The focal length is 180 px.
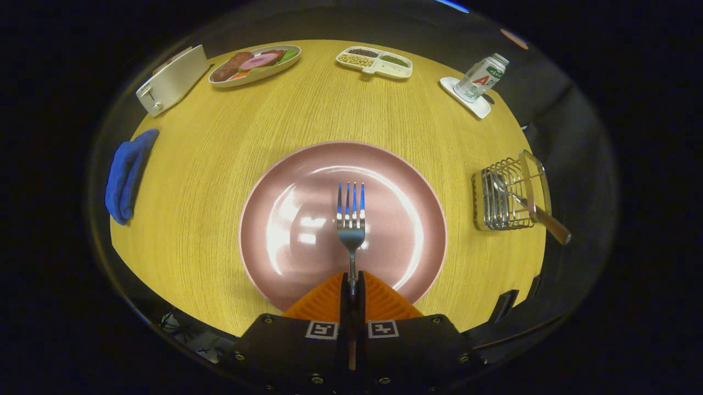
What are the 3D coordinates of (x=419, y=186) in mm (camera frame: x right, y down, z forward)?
(66, -21, 177)

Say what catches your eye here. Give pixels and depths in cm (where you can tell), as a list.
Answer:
- spoon [527, 206]
- wooden table [329, 109]: 21.0 cm
- pink plate [286, 181]: 16.5 cm

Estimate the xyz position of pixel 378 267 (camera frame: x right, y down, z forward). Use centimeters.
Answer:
(2.3, 7.2, 16.8)

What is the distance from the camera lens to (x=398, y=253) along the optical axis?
174 millimetres

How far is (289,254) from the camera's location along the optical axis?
0.157m

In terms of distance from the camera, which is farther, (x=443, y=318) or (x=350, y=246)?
(x=350, y=246)

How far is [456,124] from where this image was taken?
0.250 m

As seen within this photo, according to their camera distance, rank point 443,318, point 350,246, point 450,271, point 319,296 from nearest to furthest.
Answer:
point 443,318
point 319,296
point 350,246
point 450,271

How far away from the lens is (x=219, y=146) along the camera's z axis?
0.174 m

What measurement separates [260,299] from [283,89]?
1.074ft

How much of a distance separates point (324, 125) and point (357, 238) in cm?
16.1

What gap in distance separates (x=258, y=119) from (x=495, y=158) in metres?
0.395

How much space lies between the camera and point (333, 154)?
0.173m

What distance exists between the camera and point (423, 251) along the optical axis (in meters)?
0.173

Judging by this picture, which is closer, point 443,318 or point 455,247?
point 443,318

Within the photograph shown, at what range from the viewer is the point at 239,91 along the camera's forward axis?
202mm

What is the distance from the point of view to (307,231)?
6.50 inches

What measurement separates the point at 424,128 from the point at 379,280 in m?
0.240
